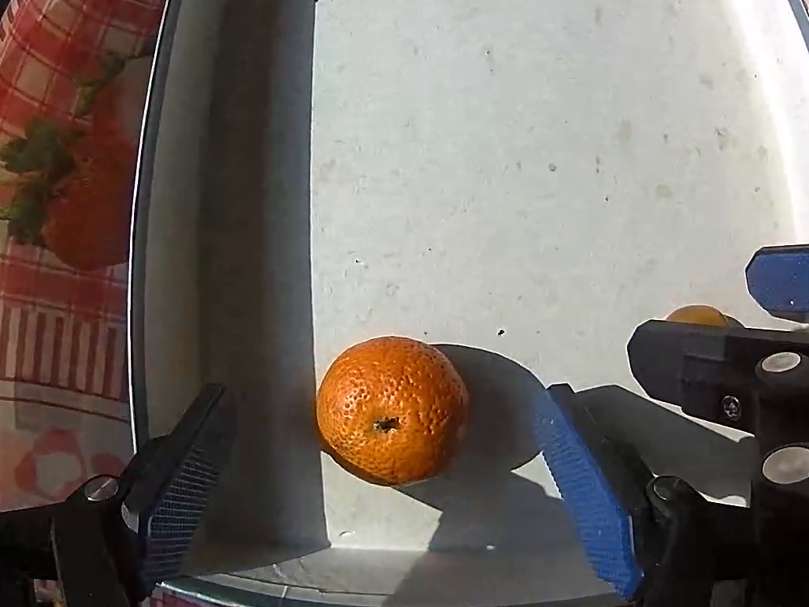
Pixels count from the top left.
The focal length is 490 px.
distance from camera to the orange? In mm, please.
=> The depth is 102 mm.
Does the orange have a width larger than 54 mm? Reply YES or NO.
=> NO
